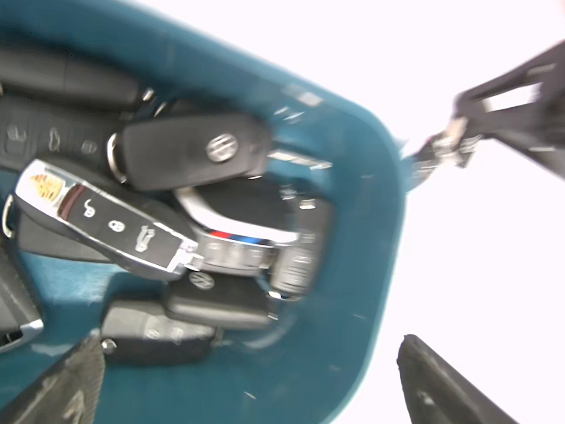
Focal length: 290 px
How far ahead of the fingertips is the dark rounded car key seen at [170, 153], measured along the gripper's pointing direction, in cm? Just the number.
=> 6.3
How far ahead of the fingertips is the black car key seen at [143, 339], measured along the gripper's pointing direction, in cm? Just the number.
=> 4.1
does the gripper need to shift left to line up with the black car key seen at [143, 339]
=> yes
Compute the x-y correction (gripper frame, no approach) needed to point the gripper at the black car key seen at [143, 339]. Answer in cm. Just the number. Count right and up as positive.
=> (-5.3, -5.1)
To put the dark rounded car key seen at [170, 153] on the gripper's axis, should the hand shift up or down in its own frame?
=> up
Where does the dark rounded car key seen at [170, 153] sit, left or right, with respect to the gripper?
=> left
